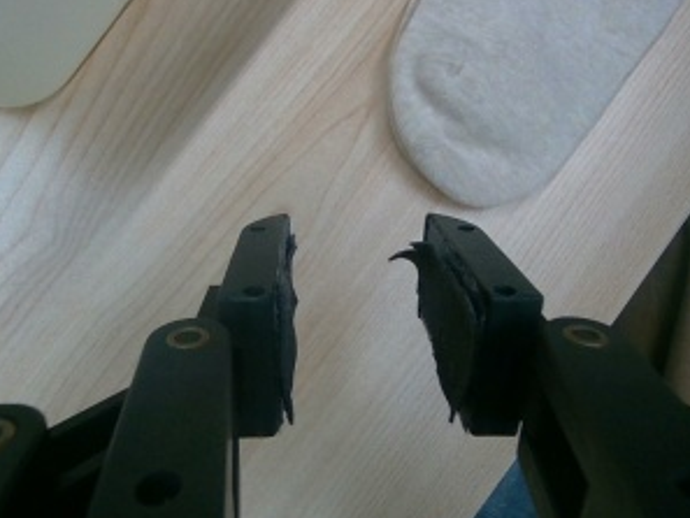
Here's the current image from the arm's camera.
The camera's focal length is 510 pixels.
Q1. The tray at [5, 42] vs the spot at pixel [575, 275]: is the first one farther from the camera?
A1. no

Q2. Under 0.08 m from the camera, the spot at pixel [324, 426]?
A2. no

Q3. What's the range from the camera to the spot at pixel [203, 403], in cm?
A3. 6.1 cm

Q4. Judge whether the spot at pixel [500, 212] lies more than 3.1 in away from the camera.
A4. yes

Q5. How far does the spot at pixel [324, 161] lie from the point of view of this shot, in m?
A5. 0.181 m

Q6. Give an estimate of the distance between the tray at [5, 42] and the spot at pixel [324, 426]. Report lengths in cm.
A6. 15.2 cm

